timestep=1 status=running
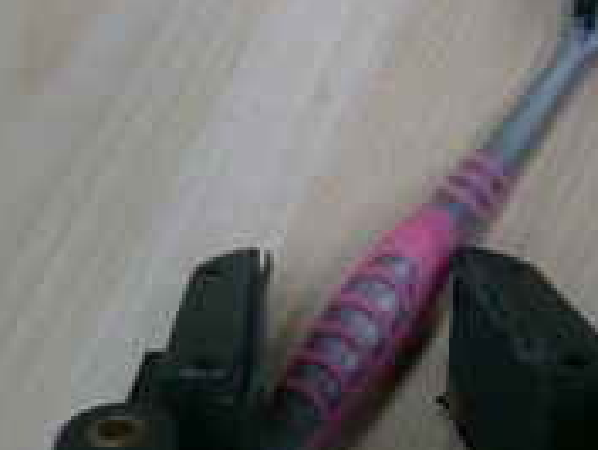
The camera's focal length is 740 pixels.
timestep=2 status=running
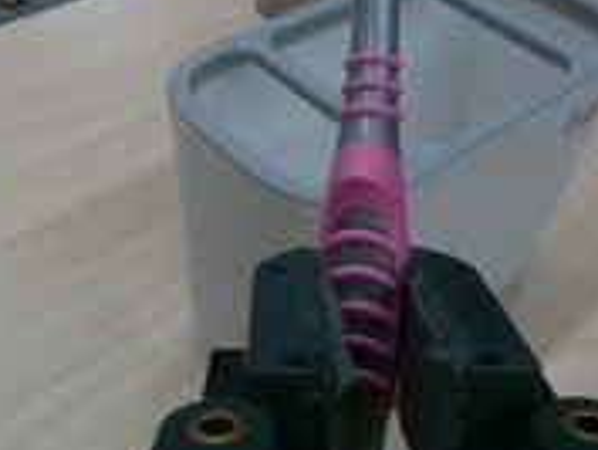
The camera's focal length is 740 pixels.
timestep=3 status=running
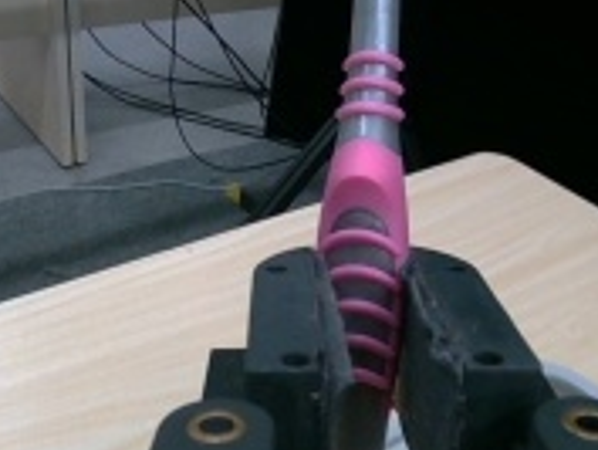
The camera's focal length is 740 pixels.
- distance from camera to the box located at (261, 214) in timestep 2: 7.3 in
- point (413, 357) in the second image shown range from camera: 3.7 in
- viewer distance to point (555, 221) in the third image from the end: 4.6 in
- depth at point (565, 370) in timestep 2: 11.1 in
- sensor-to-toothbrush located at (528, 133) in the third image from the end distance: 4.7 in
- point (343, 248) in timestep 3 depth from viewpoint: 4.4 in
